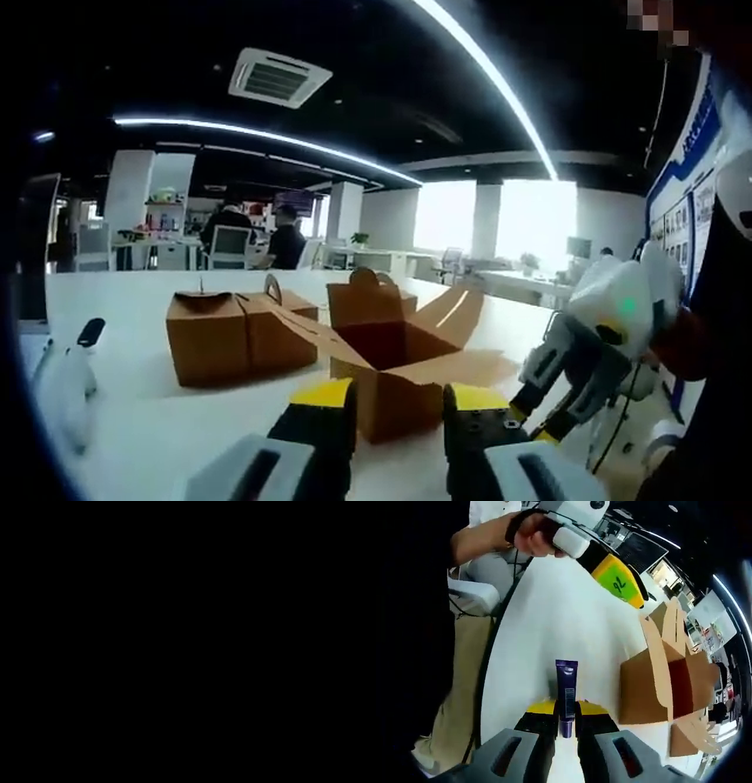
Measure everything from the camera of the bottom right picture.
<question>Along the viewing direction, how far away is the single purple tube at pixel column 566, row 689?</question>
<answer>The camera sees the single purple tube at pixel column 566, row 689 at a depth of 4.2 in.</answer>
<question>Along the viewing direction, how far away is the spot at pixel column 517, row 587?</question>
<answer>The camera sees the spot at pixel column 517, row 587 at a depth of 7.3 in.</answer>
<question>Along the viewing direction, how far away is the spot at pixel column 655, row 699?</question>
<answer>The camera sees the spot at pixel column 655, row 699 at a depth of 3.5 in.</answer>
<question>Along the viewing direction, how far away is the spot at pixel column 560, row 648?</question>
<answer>The camera sees the spot at pixel column 560, row 648 at a depth of 6.2 in.</answer>
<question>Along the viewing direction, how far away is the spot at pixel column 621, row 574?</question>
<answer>The camera sees the spot at pixel column 621, row 574 at a depth of 3.0 in.</answer>
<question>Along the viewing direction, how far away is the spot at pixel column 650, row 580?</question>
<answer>The camera sees the spot at pixel column 650, row 580 at a depth of 30.3 in.</answer>
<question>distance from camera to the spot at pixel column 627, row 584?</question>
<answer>Relative to the camera, the spot at pixel column 627, row 584 sits at a depth of 3.1 in.</answer>
